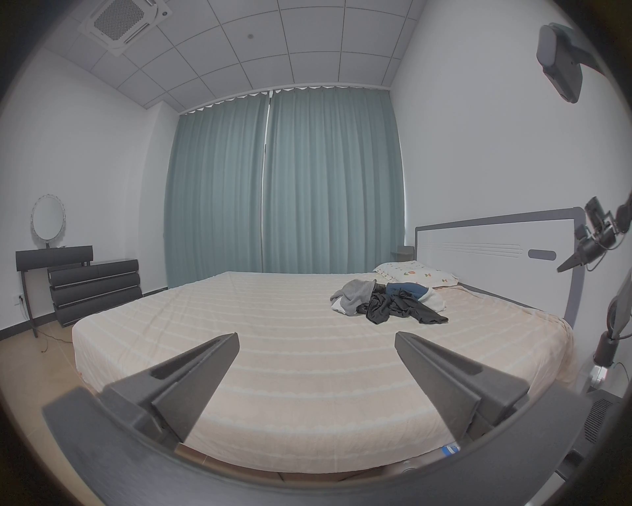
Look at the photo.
**Question:** From where the camera is, is the surface at column 368, row 326 the more distant one compared to the surface at column 319, row 130?
**Answer:** No

**Question:** Which lies at the greater depth: the surface at column 356, row 283 or the surface at column 170, row 196?
**Answer:** The surface at column 170, row 196

**Question:** So how far away from us is the surface at column 465, row 198 in this picture? [inches]
**Answer:** About 35.0 inches

**Question:** Tell me the distance between the camera and the surface at column 250, row 290. [inches]
**Answer:** About 41.2 inches

**Question:** camera to the surface at column 393, row 280 distance pls
[inches]
**Answer:** About 46.2 inches

**Question:** Could you tell me how far apart the surface at column 393, row 280 and the surface at column 356, row 283 really are? [inches]
**Answer:** About 21.7 inches

**Question:** The surface at column 465, row 198 to the surface at column 319, row 130, how far? [inches]
**Answer:** About 70.1 inches

